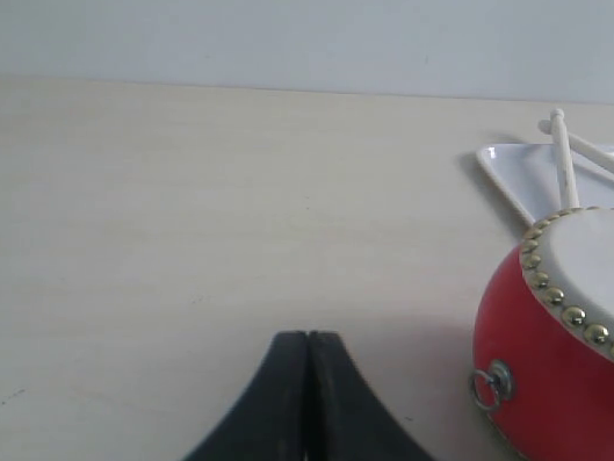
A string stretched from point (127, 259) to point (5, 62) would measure 14.2 inches.
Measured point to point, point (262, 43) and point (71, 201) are 11.6 inches apart.
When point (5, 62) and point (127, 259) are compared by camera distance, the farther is point (5, 62).
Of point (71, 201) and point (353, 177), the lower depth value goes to point (71, 201).
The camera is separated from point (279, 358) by 4.0 inches.
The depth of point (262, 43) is 25.0 inches.
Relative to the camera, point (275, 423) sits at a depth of 3.2 inches.
